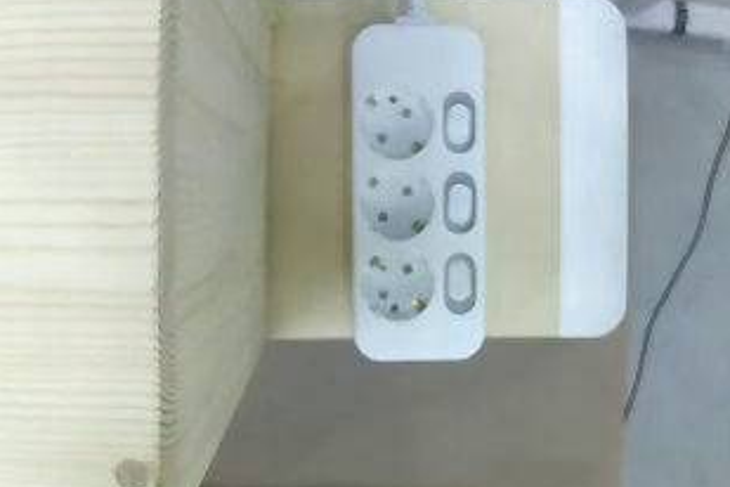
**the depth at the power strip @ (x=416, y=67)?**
Looks like 426 mm.

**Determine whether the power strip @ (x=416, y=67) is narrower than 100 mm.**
yes

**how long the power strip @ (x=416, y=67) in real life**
It comes to about 183 mm.

